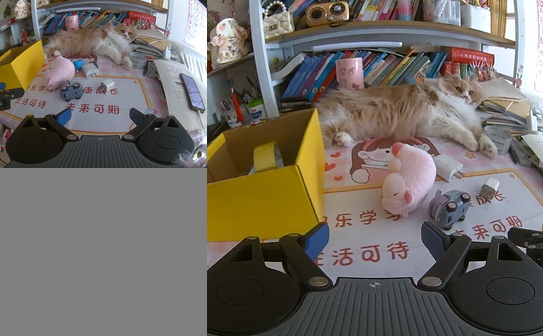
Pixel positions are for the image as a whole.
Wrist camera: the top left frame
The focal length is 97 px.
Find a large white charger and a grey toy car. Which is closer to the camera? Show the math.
Large white charger: pixel (90, 71), depth: about 30.2 cm
Grey toy car: pixel (71, 91), depth: about 23.2 cm
Compare the depths: 23.2 < 30.2
Closer to the camera: grey toy car
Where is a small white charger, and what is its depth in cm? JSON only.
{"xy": [108, 85], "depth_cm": 25.7}
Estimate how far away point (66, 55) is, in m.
0.452
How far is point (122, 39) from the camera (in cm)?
41.2
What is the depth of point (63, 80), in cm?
25.7
